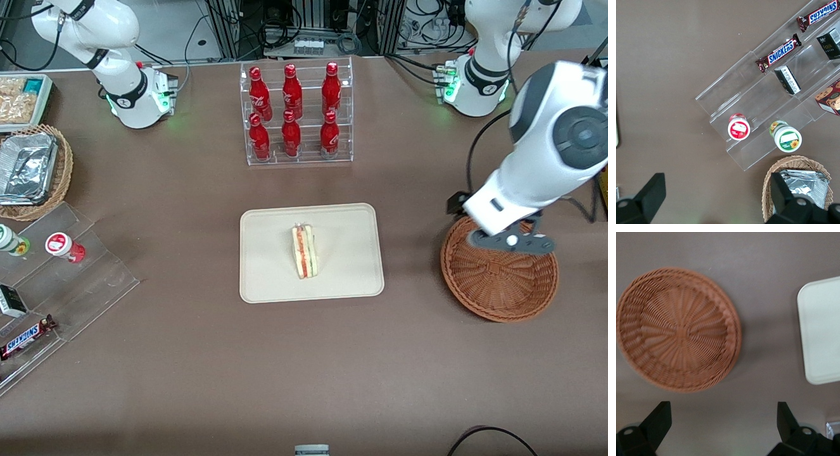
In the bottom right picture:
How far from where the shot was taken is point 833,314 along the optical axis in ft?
1.397

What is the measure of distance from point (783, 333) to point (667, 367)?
0.318m

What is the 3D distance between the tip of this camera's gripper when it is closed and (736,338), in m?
0.255

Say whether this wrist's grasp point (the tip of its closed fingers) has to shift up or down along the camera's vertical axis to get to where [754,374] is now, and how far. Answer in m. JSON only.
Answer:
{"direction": "down", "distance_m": 0.031}

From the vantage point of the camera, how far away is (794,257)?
15.71 inches

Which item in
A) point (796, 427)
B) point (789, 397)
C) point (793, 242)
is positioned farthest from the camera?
point (789, 397)

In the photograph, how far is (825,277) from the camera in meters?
0.404

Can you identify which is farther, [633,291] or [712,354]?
[712,354]

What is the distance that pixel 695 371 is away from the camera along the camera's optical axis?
48.5cm

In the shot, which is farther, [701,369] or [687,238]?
[701,369]

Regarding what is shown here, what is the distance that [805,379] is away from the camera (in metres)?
0.484

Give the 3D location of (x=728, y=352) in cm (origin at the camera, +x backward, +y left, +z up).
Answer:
(-44.1, -0.1, -2.0)

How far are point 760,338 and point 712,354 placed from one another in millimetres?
130

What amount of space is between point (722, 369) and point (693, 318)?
142mm

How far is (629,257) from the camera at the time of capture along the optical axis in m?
0.432

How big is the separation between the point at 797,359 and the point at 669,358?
0.340 m

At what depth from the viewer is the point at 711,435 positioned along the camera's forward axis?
22.32 inches

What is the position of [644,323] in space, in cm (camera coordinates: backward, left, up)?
(-46.2, 20.8, 5.1)

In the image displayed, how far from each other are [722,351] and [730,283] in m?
0.164

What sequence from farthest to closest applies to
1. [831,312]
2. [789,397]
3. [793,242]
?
[789,397] → [831,312] → [793,242]

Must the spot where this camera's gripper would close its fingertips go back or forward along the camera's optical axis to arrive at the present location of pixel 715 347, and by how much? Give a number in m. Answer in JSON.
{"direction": "forward", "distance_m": 0.300}

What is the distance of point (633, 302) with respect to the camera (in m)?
0.425

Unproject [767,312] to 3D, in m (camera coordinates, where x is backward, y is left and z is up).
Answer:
(-0.440, -0.097, 0.077)

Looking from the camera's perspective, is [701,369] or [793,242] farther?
[701,369]

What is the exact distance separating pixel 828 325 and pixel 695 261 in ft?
1.163

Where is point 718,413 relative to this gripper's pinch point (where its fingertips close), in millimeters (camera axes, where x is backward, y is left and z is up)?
(-376, 26, -151)

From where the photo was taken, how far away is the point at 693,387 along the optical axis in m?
0.459
